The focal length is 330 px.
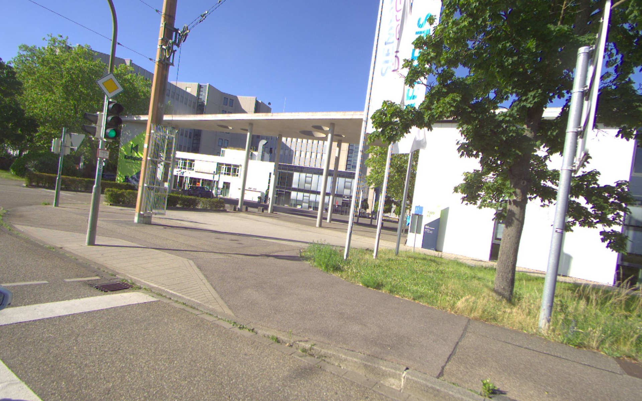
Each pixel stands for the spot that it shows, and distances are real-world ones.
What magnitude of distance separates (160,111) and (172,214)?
8.71 meters

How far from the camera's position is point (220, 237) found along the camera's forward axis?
11167mm

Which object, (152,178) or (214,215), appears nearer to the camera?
(152,178)

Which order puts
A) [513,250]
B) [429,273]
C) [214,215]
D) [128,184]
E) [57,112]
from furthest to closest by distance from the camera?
[57,112]
[128,184]
[214,215]
[429,273]
[513,250]

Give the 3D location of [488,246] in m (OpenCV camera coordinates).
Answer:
(9.46, 2.01, 18.75)

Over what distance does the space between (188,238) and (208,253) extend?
2455 mm

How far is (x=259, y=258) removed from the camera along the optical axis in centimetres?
828

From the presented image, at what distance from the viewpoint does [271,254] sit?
30.0ft

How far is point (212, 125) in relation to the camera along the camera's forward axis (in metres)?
33.1

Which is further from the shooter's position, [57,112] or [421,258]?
[57,112]

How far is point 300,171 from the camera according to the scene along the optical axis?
64.0 metres

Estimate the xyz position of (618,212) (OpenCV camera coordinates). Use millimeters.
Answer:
(7771, 72, 8656)

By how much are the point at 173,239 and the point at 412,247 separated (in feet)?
47.6

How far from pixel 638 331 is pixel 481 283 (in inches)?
233

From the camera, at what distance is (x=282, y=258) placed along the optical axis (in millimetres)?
8545

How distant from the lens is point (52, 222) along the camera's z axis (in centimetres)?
1039

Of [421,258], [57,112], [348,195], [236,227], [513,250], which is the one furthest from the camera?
[348,195]

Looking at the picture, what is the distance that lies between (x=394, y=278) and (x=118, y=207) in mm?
17074

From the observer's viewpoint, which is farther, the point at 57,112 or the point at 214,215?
the point at 57,112

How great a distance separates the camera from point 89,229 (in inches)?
382

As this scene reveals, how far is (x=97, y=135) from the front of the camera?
44.7 meters

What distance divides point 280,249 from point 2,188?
22.7 m

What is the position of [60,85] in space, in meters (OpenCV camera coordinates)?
(-28.68, -13.09, 36.14)
